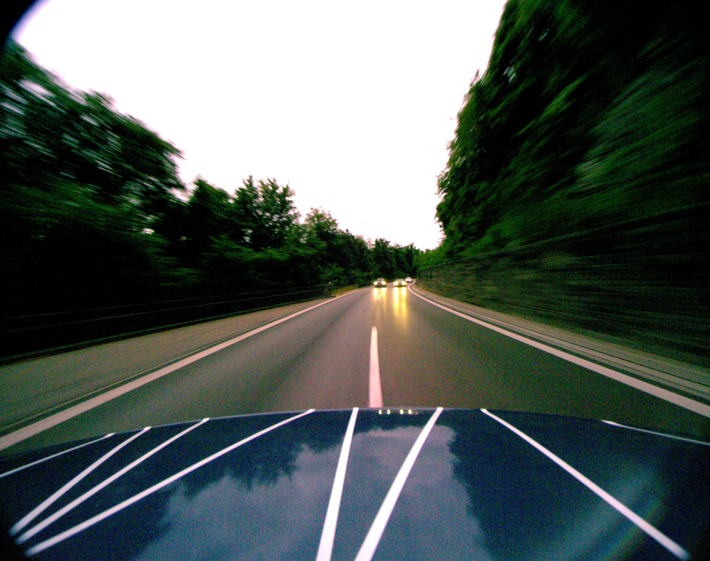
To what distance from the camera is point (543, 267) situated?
7.35 metres

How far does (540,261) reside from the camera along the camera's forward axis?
758cm

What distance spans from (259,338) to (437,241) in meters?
48.8

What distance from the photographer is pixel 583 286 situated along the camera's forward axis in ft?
19.6

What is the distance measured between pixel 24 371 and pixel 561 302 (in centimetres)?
1414

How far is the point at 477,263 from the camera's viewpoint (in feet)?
40.0

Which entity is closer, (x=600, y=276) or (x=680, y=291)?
(x=680, y=291)

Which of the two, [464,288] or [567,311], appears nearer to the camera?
[567,311]

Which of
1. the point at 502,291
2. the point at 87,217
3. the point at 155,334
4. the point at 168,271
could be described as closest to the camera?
the point at 502,291

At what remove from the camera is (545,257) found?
7.26m

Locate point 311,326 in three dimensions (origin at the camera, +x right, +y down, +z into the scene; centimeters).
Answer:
(-166, 159, 928)

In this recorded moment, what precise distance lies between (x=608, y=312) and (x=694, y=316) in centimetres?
140

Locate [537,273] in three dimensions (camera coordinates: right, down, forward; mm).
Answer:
(5537, -303, 7624)

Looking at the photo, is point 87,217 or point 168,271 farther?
point 168,271

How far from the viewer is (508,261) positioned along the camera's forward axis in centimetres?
929

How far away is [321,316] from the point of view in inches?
461

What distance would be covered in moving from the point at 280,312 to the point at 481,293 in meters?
10.8

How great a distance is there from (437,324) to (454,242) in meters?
33.4

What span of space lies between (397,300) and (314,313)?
26.3 feet

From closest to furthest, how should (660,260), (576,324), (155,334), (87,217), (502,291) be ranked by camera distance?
(660,260), (576,324), (502,291), (155,334), (87,217)

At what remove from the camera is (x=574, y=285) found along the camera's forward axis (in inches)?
247

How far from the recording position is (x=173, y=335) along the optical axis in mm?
10062

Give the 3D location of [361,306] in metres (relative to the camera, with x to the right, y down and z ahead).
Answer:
(0.30, 1.41, 15.27)
